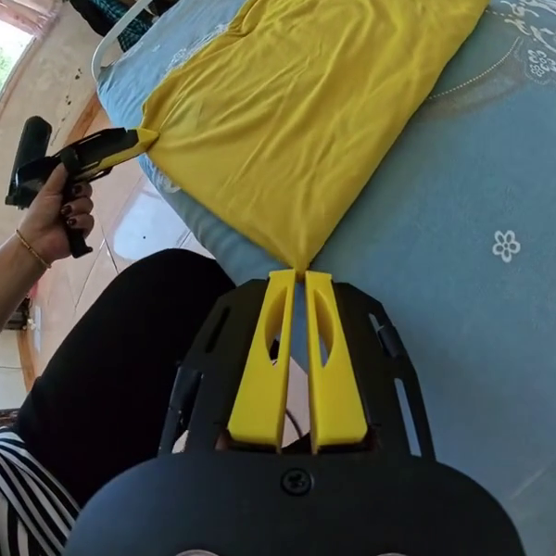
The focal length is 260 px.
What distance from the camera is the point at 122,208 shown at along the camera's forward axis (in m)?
1.533

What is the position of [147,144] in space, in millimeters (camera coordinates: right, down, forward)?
(-153, -155, 261)

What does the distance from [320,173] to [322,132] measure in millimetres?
36

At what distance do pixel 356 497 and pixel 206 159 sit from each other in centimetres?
24.2

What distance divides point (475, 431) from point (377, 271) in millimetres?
121

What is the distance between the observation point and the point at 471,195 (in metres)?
0.129

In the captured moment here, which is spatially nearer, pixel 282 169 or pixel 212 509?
pixel 212 509

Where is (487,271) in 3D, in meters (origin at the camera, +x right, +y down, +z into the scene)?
(0.123, -0.005, 0.122)

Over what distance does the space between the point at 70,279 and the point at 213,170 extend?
234.8 centimetres

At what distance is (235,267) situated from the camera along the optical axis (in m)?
0.192

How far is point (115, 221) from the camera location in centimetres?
155.7

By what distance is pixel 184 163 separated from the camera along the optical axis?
22.7 centimetres

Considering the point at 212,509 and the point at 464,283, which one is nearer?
the point at 212,509

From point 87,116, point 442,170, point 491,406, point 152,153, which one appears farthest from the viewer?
point 87,116

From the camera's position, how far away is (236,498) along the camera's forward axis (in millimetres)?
41

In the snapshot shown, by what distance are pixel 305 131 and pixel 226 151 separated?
71 mm

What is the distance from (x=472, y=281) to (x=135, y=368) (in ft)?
0.929

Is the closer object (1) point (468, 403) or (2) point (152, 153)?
(1) point (468, 403)

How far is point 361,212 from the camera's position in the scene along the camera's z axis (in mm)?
162

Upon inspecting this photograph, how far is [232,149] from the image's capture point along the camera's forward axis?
202 millimetres

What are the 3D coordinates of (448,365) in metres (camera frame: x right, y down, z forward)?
(0.099, 0.051, 0.127)

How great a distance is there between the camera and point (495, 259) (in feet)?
0.393

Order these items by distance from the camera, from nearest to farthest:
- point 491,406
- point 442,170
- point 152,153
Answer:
1. point 491,406
2. point 442,170
3. point 152,153
